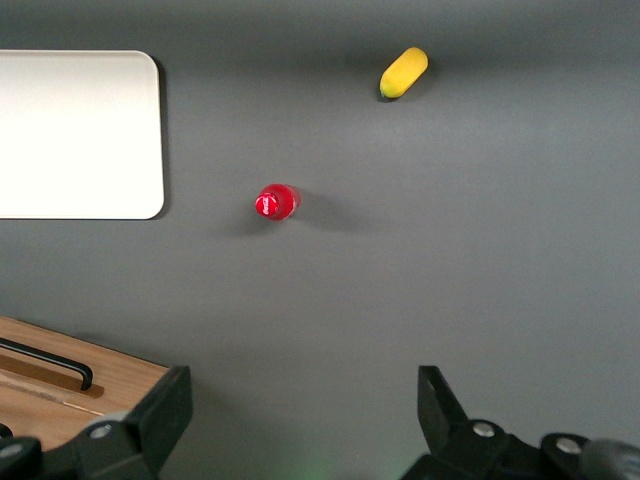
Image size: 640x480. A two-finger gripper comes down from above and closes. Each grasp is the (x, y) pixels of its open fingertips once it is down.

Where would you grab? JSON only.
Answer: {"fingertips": [[387, 61], [416, 90]]}

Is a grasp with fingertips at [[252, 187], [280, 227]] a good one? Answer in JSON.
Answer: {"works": true}

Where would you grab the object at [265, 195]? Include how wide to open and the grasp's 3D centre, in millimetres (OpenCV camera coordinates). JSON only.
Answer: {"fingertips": [[269, 179], [280, 226]], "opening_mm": 61, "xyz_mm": [-63, -47, 488]}

